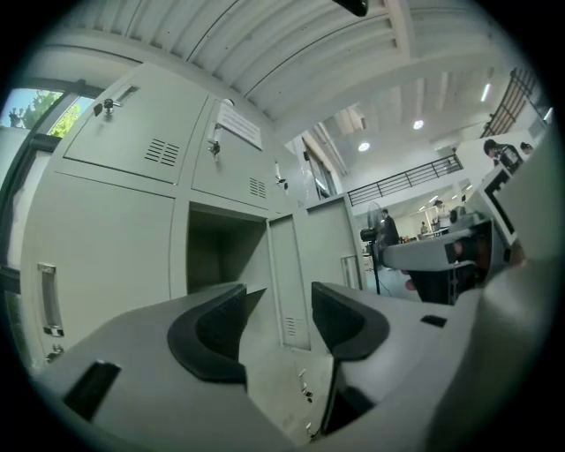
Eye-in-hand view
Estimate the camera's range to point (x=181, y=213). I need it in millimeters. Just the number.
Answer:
230
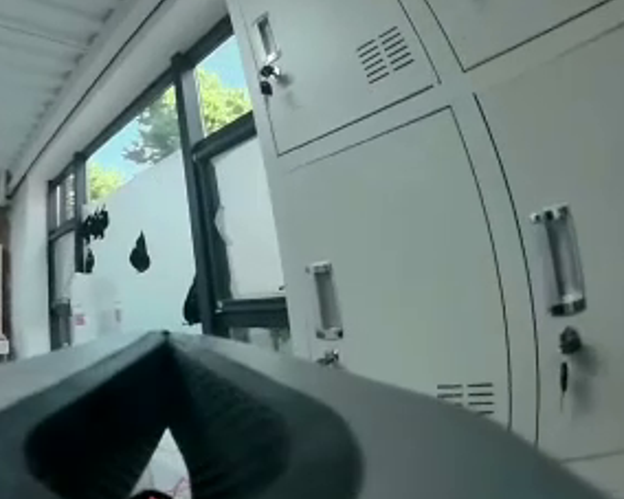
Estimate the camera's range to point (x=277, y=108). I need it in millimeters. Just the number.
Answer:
523
